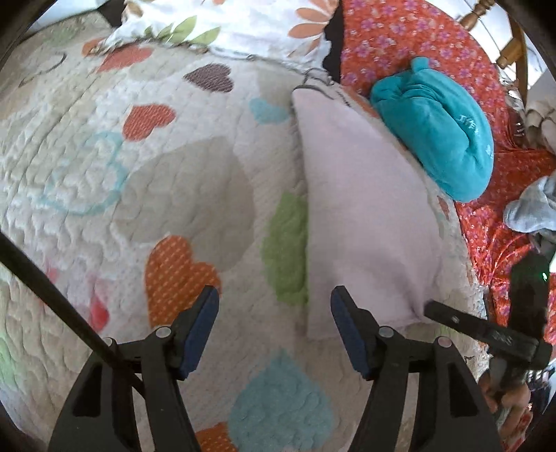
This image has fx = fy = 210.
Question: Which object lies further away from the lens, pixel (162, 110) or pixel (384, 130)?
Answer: pixel (384, 130)

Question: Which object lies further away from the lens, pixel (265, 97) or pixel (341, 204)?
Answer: pixel (265, 97)

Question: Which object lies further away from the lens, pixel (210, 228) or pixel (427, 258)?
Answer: pixel (427, 258)

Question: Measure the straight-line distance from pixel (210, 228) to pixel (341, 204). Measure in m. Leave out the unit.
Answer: 0.097

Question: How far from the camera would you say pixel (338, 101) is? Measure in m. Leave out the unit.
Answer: 0.308

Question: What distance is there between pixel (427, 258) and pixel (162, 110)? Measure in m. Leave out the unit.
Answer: 0.326

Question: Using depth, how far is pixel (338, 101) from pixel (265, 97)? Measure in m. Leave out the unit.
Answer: 0.148

